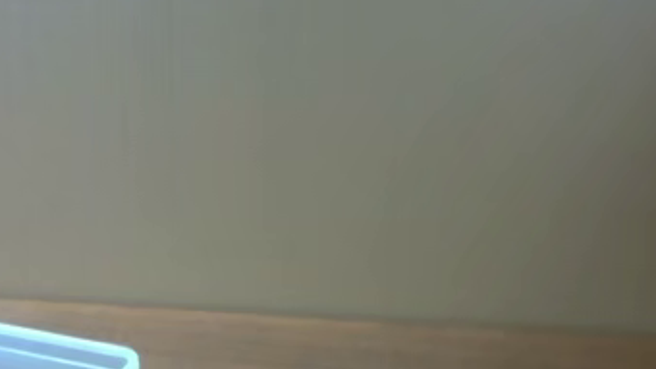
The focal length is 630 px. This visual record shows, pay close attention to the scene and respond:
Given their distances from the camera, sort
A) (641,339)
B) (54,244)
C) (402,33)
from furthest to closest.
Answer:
1. (54,244)
2. (641,339)
3. (402,33)

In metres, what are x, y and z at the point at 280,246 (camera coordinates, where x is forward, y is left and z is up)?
(0.641, 0.049, -0.063)

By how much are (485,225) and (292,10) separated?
0.276 m

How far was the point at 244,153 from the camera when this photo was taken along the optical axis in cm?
61.8

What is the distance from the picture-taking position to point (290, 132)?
1.996 ft

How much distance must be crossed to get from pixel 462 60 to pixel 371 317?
0.898ft

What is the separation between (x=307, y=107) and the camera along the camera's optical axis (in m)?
0.600

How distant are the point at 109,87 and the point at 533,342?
1.586 feet

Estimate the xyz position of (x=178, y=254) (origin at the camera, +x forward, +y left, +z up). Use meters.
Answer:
(0.655, 0.158, -0.073)

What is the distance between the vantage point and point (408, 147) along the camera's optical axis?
602mm

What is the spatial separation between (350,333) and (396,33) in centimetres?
29.1

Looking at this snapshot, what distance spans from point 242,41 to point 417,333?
331mm

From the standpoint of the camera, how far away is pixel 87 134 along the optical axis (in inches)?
24.77

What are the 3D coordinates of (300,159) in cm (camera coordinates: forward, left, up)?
(61.5, 2.8, 2.4)

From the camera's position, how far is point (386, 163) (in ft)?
1.994

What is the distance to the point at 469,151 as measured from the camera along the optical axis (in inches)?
23.54

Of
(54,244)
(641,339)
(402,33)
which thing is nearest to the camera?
(402,33)

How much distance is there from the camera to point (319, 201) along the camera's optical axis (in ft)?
2.049

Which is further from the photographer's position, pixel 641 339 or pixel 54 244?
pixel 54 244

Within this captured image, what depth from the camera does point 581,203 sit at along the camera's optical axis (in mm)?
602

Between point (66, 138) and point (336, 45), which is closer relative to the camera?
point (336, 45)

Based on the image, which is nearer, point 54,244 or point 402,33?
point 402,33

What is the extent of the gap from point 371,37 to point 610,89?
0.222 meters
